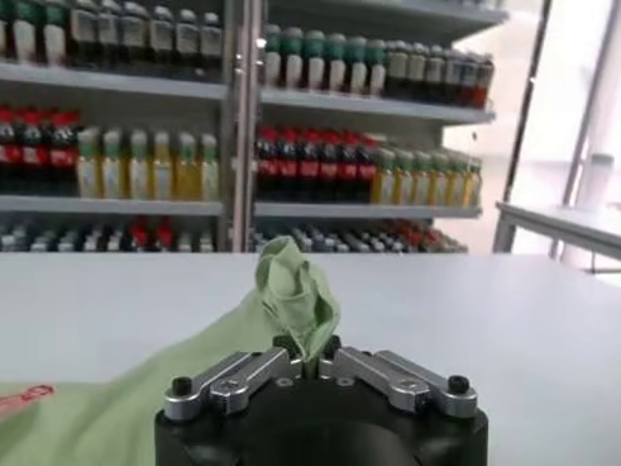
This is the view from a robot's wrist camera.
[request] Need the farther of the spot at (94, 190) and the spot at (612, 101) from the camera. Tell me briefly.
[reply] The spot at (612, 101) is the more distant one.
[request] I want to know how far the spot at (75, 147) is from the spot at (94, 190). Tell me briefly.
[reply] I'd say 0.13 m.
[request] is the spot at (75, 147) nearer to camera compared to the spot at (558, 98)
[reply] Yes
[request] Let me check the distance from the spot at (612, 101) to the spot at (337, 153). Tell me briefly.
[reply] About 1.93 m apart.
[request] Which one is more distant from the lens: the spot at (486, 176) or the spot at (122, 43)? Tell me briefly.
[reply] Probably the spot at (486, 176).
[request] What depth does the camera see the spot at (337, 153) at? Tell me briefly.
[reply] 1.42 m.
